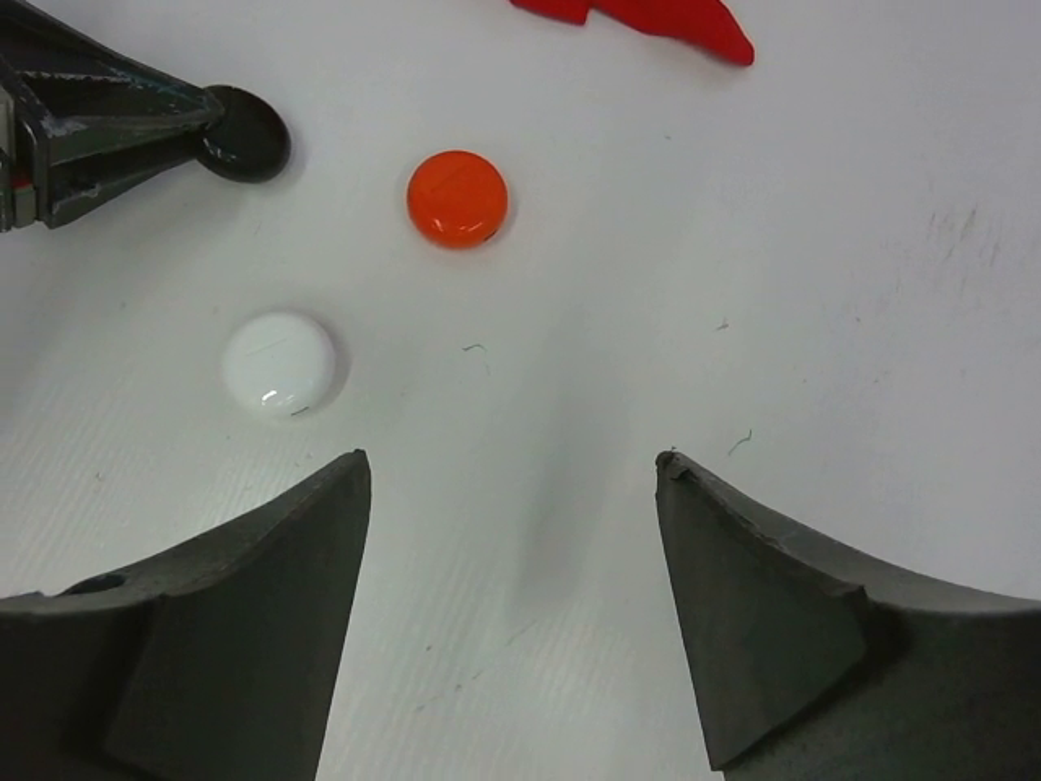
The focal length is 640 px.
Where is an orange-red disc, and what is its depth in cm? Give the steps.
Pixel: (457, 191)
Opposite edges: (422, 164), (492, 234)
Size in the image = sqrt((492 - 422)**2 + (234 - 164)**2) = 99 px
True size ~ 4.8 cm
Distance = focal length * true size / size in the image = 640 * 4.8 / 99 = 31.0 cm
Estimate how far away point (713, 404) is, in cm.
30.5
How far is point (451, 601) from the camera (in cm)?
27.8
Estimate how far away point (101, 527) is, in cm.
27.5
